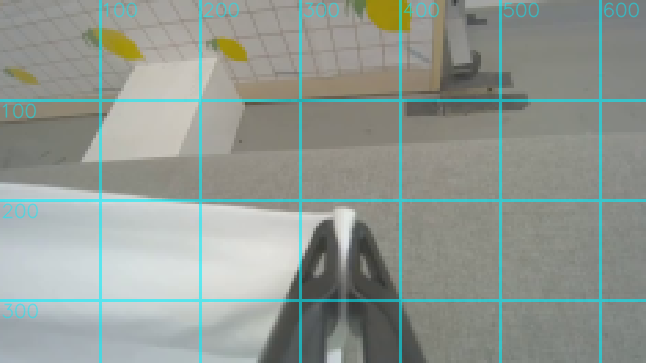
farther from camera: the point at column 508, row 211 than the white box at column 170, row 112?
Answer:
Nope
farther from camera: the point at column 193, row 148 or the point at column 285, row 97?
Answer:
The point at column 285, row 97
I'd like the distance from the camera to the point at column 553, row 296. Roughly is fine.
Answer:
21 cm
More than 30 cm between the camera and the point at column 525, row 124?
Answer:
Yep
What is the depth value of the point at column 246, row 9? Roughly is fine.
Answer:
71 cm
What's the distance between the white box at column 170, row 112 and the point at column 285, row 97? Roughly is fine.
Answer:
27 cm
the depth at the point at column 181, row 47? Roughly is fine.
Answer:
81 cm
